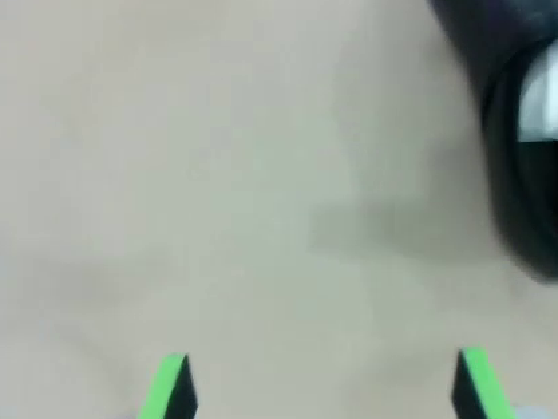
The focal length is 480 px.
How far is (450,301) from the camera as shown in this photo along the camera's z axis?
1.008 ft

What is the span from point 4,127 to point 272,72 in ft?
0.723

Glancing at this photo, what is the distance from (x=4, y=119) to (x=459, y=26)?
335 mm

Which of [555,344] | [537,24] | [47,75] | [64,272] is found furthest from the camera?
[64,272]

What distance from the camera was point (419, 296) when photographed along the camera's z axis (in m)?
0.310

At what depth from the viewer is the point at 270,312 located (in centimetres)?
32.9

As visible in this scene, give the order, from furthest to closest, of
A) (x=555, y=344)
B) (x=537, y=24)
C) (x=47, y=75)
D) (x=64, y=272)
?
(x=64, y=272)
(x=47, y=75)
(x=555, y=344)
(x=537, y=24)

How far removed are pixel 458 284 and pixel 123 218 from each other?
0.774ft

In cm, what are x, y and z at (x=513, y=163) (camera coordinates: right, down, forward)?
(11.0, -2.2, 21.0)

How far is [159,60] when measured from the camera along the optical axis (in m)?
0.316

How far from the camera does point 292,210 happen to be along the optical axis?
0.316 metres

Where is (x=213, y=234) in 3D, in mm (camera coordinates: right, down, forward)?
(-44, 17, 328)

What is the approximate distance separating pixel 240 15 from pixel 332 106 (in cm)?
8.6

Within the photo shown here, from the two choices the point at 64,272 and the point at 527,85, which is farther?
the point at 64,272

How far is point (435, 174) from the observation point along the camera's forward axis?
29.7cm

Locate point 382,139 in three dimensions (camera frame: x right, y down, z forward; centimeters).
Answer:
(6.4, -4.4, 29.9)

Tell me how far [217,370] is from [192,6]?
257mm

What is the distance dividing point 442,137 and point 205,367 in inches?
9.13

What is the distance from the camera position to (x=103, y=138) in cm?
33.1

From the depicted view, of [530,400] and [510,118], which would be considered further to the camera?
[530,400]

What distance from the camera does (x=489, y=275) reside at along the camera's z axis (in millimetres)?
300

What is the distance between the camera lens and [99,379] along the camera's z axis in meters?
0.364

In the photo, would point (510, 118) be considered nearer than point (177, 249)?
Yes
